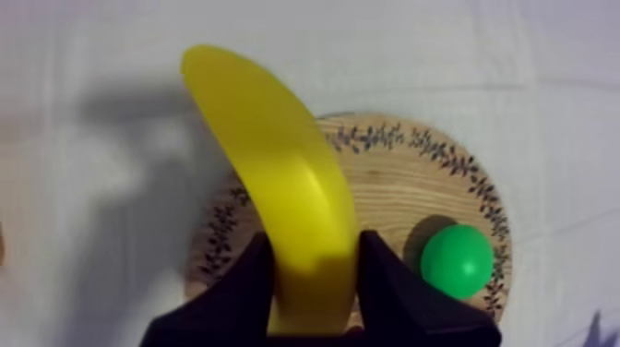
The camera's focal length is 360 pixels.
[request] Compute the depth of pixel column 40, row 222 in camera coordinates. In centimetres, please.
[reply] 26.5
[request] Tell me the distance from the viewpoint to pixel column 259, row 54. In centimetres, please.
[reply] 30.1
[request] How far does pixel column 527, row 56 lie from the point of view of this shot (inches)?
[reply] 14.0
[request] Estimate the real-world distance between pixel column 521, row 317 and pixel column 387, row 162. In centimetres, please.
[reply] 25.8
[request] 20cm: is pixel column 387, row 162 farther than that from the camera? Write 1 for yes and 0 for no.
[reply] 1
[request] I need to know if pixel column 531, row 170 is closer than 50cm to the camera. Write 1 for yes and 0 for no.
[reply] 1
